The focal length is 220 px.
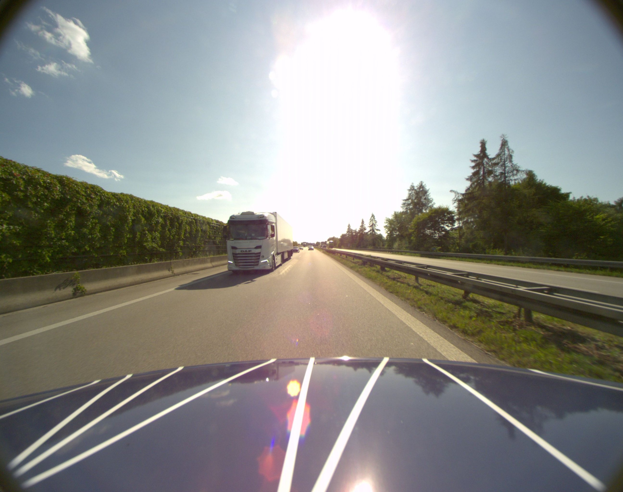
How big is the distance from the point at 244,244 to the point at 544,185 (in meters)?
50.5

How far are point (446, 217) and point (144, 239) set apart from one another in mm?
35123

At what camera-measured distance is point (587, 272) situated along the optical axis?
1435cm

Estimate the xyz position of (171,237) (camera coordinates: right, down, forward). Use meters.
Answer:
(-9.80, -0.75, 15.21)

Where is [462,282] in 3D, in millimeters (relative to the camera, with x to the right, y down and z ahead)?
(7410, 1670, 10819)

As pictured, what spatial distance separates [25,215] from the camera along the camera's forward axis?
293 inches

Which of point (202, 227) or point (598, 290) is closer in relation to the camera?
point (598, 290)

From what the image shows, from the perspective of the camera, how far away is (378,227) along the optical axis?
71.5 m

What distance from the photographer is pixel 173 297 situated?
308 inches

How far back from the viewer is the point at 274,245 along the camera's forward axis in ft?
46.0

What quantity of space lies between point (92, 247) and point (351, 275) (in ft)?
41.2

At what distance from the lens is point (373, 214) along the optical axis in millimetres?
71516

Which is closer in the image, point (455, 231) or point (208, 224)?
point (208, 224)

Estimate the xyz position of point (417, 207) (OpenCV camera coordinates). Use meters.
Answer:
(18.96, -7.36, 39.68)

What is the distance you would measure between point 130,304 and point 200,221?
14038mm

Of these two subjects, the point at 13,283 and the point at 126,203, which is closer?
the point at 13,283

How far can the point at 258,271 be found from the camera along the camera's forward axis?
12.3 meters

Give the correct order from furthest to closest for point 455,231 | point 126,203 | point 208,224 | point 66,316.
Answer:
1. point 455,231
2. point 208,224
3. point 126,203
4. point 66,316

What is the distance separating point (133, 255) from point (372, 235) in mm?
70433

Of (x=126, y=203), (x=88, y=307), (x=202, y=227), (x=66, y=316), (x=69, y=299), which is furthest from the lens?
(x=202, y=227)

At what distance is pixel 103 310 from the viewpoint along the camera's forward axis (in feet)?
20.6

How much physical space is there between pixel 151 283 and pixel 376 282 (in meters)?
11.0

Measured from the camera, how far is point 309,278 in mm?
10825
